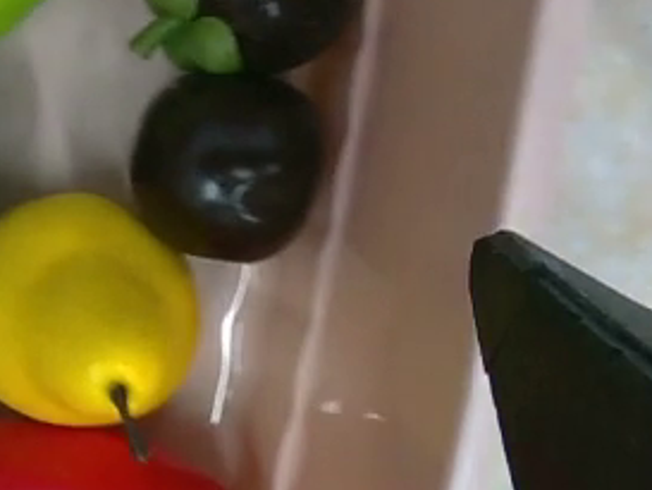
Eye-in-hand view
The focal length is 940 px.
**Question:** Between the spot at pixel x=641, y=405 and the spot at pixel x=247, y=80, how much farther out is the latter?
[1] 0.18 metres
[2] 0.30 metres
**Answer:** [1] 0.18 metres

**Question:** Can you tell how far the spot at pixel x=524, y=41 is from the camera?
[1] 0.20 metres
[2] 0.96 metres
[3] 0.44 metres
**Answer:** [1] 0.20 metres

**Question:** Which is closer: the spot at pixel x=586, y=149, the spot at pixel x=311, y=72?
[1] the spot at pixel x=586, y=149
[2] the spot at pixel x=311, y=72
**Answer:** [2] the spot at pixel x=311, y=72

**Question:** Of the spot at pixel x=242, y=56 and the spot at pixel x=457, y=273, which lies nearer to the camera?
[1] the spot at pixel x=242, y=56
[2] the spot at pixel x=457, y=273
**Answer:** [2] the spot at pixel x=457, y=273

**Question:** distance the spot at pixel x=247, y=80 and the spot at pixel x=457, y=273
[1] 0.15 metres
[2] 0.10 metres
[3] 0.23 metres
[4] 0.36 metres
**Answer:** [2] 0.10 metres

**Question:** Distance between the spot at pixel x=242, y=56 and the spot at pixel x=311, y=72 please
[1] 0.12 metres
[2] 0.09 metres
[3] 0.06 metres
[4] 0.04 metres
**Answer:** [4] 0.04 metres

